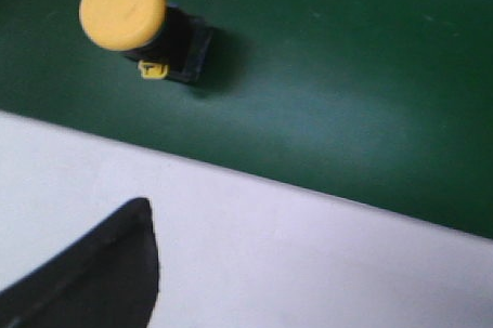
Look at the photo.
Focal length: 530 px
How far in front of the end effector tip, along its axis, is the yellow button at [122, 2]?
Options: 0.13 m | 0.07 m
0.13 m
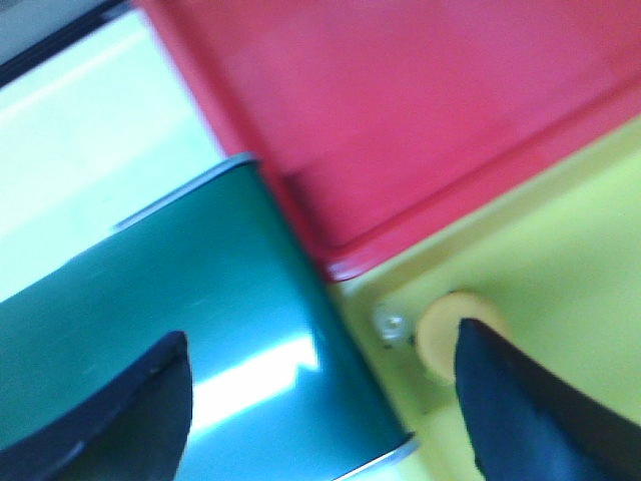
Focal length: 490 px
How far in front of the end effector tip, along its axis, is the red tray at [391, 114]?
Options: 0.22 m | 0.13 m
0.22 m
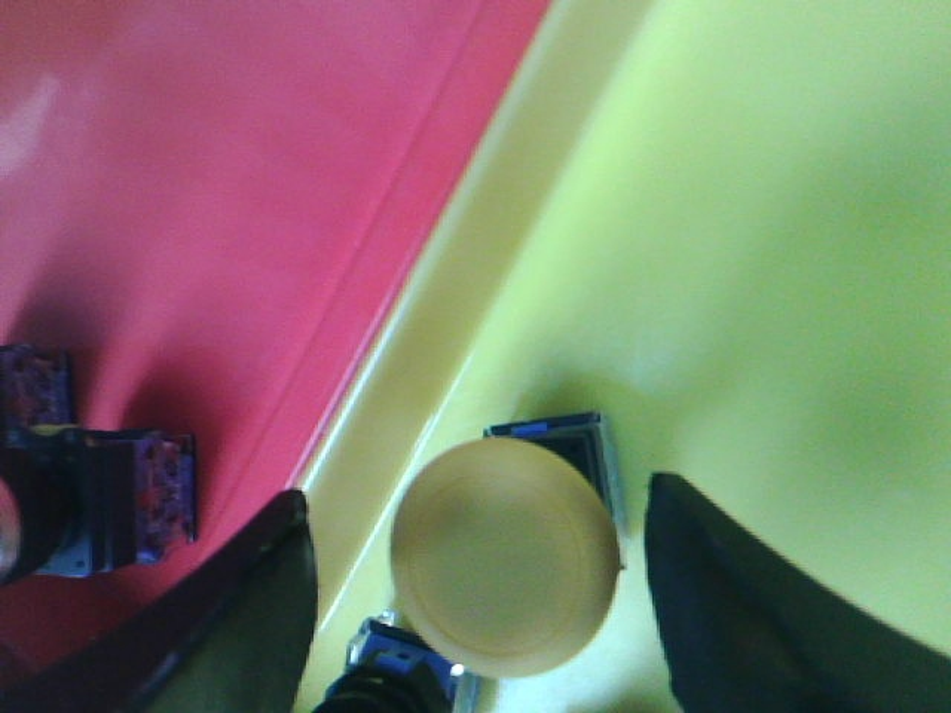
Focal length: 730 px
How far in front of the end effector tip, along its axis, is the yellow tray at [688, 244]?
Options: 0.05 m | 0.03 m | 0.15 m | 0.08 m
0.08 m
